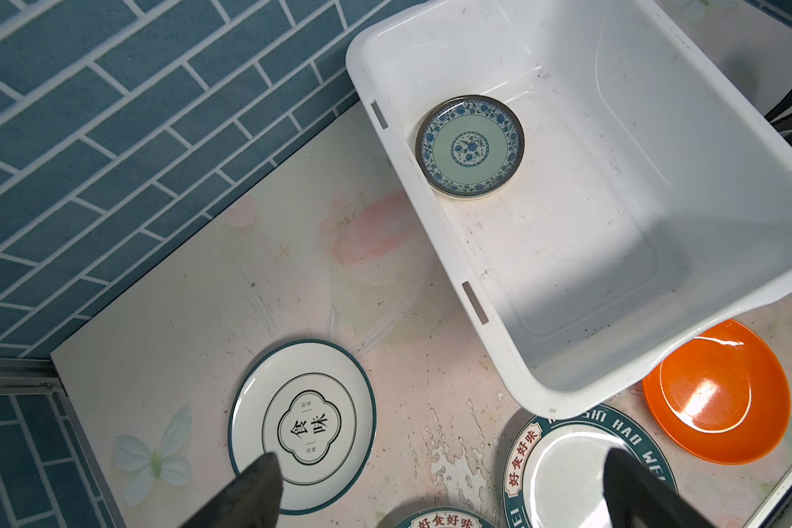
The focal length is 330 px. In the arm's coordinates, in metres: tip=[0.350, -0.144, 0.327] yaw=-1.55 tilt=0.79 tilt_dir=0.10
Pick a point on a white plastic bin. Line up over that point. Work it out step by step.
White plastic bin: pixel (583, 391)
Where the gripper would land: (458, 409)
Offset right in the picture ~ 0.099 m
Offset up in the picture ~ 0.018 m
Picture right, in the arm's axes = (cos(yaw), sin(yaw)) = (cos(-1.55), sin(-1.55)) = (0.021, -1.000)
Picture up, in the arm's axes = (-sin(yaw), cos(yaw)) = (1.000, 0.021)
Move = offset right * picture right + offset up * picture up = 0.099 * (0.021, -1.000) + 0.018 * (1.000, 0.021) = (0.020, -0.099) m
Goal = tip + move = (0.350, -0.144) + (0.020, -0.099) = (0.370, -0.243) m
Distance to move = sqrt(0.020**2 + (-0.099)**2) = 0.101 m
Lined up before the move (within 0.02 m)? 0.101 >= 0.02, so no
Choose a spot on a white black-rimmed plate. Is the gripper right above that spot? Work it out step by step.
White black-rimmed plate: pixel (309, 422)
Where the gripper would land: (458, 409)
Offset right in the picture ~ -0.181 m
Offset up in the picture ~ -0.011 m
Picture right, in the arm's axes = (cos(yaw), sin(yaw)) = (cos(-1.55), sin(-1.55)) = (0.021, -1.000)
Picture up, in the arm's axes = (-sin(yaw), cos(yaw)) = (1.000, 0.021)
Move = offset right * picture right + offset up * picture up = -0.181 * (0.021, -1.000) + (-0.011) * (1.000, 0.021) = (-0.015, 0.181) m
Goal = tip + move = (0.350, -0.144) + (-0.015, 0.181) = (0.335, 0.037) m
Distance to move = sqrt((-0.015)**2 + 0.181**2) = 0.182 m
Lined up (within 0.02 m)? 0.182 >= 0.02, so no
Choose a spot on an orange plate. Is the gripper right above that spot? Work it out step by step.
Orange plate: pixel (715, 391)
Where the gripper would land: (458, 409)
Offset right in the picture ~ 0.295 m
Offset up in the picture ~ 0.016 m
Picture right, in the arm's axes = (cos(yaw), sin(yaw)) = (cos(-1.55), sin(-1.55)) = (0.021, -1.000)
Picture up, in the arm's axes = (-sin(yaw), cos(yaw)) = (1.000, 0.021)
Move = offset right * picture right + offset up * picture up = 0.295 * (0.021, -1.000) + 0.016 * (1.000, 0.021) = (0.022, -0.295) m
Goal = tip + move = (0.350, -0.144) + (0.022, -0.295) = (0.372, -0.439) m
Distance to move = sqrt(0.022**2 + (-0.295)**2) = 0.296 m
Lined up (within 0.02 m)? 0.296 >= 0.02, so no
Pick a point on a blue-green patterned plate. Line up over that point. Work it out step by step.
Blue-green patterned plate: pixel (469, 145)
Where the gripper would land: (458, 409)
Offset right in the picture ~ 0.025 m
Offset up in the picture ~ 0.327 m
Picture right, in the arm's axes = (cos(yaw), sin(yaw)) = (cos(-1.55), sin(-1.55)) = (0.021, -1.000)
Picture up, in the arm's axes = (-sin(yaw), cos(yaw)) = (1.000, 0.021)
Move = offset right * picture right + offset up * picture up = 0.025 * (0.021, -1.000) + 0.327 * (1.000, 0.021) = (0.328, -0.018) m
Goal = tip + move = (0.350, -0.144) + (0.328, -0.018) = (0.678, -0.162) m
Distance to move = sqrt(0.328**2 + (-0.018)**2) = 0.328 m
Lined up before the move (within 0.02 m)? 0.328 >= 0.02, so no
